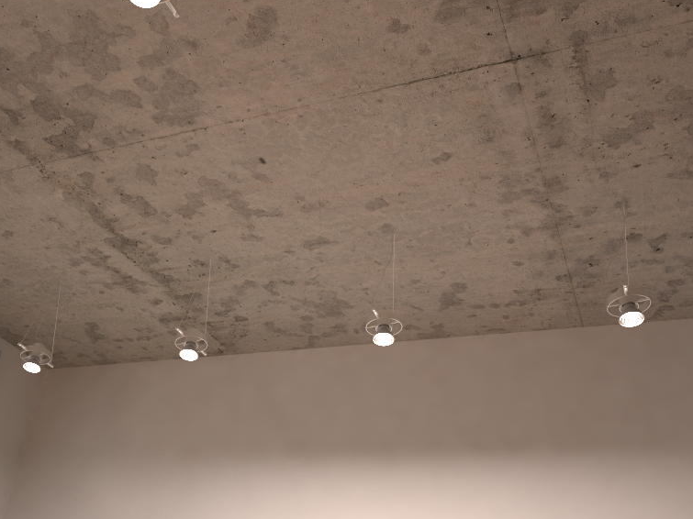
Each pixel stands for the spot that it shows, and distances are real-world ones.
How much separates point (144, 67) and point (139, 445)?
7.36 feet

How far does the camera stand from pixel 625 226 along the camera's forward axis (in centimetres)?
283

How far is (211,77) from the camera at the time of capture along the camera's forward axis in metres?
2.57

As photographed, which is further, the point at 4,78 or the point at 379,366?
the point at 379,366

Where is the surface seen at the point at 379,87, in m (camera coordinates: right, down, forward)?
(0.10, -0.51, 2.54)

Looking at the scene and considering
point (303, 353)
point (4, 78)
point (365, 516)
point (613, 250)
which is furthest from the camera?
point (303, 353)

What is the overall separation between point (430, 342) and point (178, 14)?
2.31m

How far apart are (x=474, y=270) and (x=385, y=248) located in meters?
0.37

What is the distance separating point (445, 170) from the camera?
2.82 m

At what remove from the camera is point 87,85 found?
105 inches

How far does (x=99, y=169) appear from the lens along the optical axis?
9.90ft

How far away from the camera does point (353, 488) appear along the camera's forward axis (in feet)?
11.6

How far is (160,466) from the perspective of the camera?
3.99 meters

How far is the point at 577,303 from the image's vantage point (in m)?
3.43

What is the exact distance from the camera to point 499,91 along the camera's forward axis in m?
2.50

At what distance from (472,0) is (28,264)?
2.38m

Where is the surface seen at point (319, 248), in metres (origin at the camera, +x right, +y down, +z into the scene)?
(-0.11, -0.04, 3.30)

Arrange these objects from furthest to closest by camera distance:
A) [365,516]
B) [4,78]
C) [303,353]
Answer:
[303,353] > [365,516] > [4,78]

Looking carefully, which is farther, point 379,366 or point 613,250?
point 379,366

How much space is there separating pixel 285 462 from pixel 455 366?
92 cm

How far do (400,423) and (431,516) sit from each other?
47 cm

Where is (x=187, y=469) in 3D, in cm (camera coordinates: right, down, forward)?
(-79, 105, 392)

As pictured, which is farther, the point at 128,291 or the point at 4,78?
the point at 128,291
